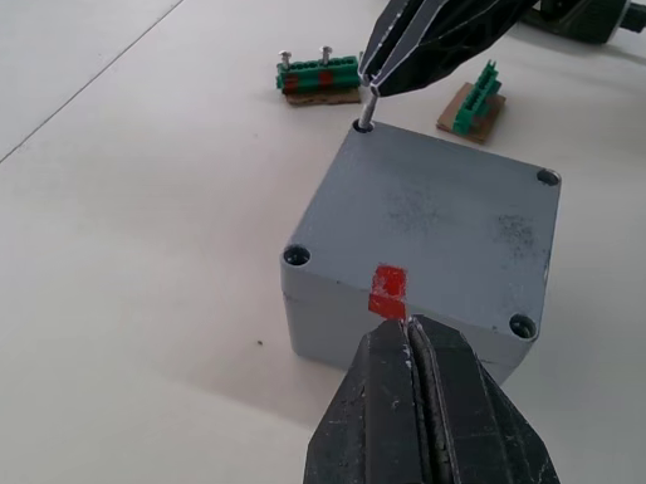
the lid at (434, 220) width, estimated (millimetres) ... 73
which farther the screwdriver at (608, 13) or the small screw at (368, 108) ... screwdriver
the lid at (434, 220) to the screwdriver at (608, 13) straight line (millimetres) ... 251
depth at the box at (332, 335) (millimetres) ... 161
